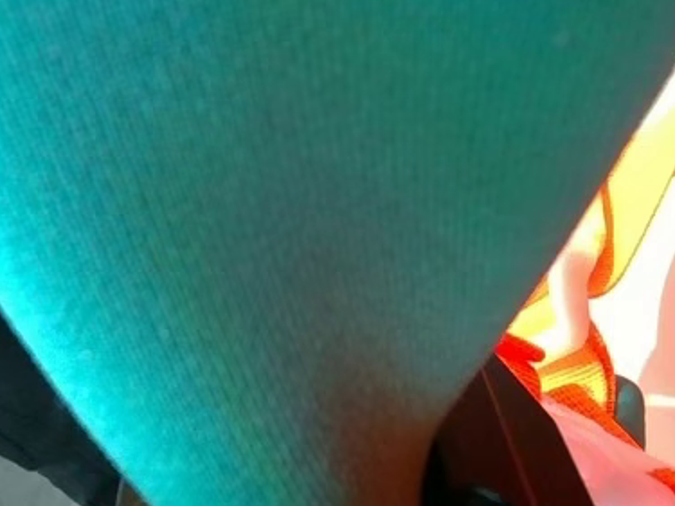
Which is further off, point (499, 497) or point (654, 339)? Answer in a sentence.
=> The farther one is point (654, 339).
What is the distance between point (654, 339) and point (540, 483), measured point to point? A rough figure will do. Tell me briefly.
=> Just about 20 cm.
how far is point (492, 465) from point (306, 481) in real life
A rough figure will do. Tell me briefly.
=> Approximately 2 cm.
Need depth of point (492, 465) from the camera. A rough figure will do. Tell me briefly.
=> 6 cm.
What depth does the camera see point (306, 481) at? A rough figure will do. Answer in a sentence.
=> It's roughly 5 cm from the lens.
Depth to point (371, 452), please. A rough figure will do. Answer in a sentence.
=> I'd say 6 cm.
